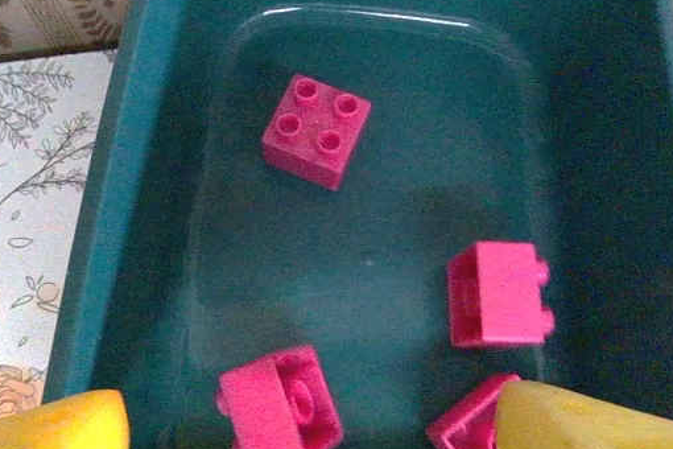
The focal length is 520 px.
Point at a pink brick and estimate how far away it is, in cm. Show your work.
Pixel: (498, 276)
Edges: (498, 242), (502, 345)
Size in the image = √((502 - 498)² + (345 - 242)²) = 103 px
Actual size ≈ 3.2 cm
Depth = focal length · actual size / size in the image = 520 · 3.2 / 103 = 16.2 cm
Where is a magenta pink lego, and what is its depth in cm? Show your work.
Pixel: (310, 138)
Edges: (295, 175), (330, 87)
Size in the image = √((330 - 295)² + (175 - 87)²) = 95 px
Actual size ≈ 3.5 cm
Depth = focal length · actual size / size in the image = 520 · 3.5 / 95 = 19.2 cm
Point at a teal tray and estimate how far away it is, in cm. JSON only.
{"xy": [506, 38], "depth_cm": 21.6}
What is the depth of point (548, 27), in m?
0.200
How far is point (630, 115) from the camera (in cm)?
16.4
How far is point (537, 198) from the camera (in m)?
0.202
